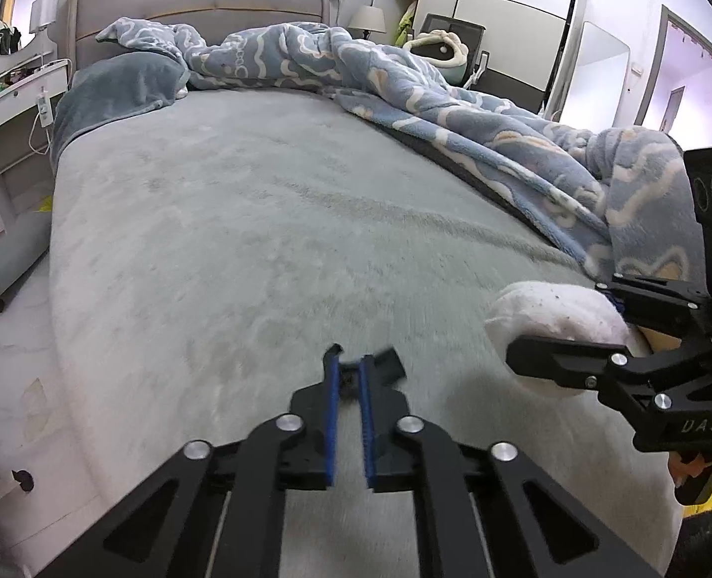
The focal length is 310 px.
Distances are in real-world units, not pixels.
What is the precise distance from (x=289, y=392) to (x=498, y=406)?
12.2cm

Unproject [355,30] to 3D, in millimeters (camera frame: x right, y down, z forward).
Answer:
(12, -1906, 1663)

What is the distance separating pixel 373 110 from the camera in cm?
51.0

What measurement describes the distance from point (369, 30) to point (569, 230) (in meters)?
2.232

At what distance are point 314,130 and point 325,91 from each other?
0.346 m

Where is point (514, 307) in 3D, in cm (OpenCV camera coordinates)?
(6.9, 0.8, 12.1)

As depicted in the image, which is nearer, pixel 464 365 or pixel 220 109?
pixel 464 365

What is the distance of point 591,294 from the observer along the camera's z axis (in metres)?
0.112

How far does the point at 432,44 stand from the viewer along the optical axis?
139.7 centimetres

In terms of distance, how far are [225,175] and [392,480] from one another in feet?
1.087

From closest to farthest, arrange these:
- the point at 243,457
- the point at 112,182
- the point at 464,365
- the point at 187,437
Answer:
the point at 243,457, the point at 187,437, the point at 464,365, the point at 112,182

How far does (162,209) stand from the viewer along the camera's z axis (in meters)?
0.247

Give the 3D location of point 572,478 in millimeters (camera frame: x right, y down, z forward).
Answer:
(134, 117, 126)

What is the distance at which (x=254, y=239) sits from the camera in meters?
0.234

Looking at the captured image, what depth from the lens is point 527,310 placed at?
11.4cm

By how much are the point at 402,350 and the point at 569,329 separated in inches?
3.99

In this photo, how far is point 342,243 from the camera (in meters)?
0.247

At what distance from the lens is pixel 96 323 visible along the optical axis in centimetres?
15.8

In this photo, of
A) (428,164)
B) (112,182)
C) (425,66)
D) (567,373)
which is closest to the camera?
(567,373)

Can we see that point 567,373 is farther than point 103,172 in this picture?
No

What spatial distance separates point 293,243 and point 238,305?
0.073 meters

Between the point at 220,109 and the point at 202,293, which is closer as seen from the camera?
the point at 202,293

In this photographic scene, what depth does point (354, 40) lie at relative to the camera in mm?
539
